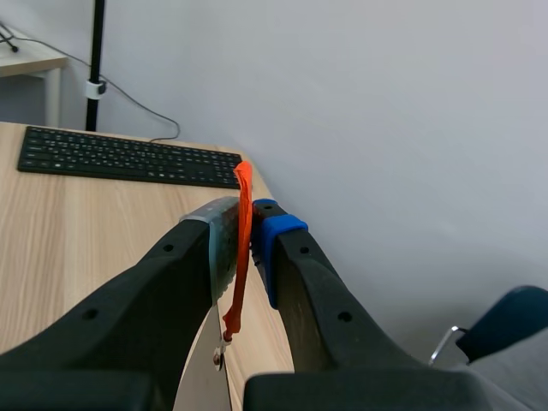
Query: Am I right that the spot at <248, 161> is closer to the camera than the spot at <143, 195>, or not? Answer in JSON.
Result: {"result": false}
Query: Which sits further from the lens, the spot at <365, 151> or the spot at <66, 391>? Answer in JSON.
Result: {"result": "spot at <365, 151>"}
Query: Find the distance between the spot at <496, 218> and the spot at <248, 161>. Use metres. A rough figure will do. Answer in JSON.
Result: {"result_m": 0.58}
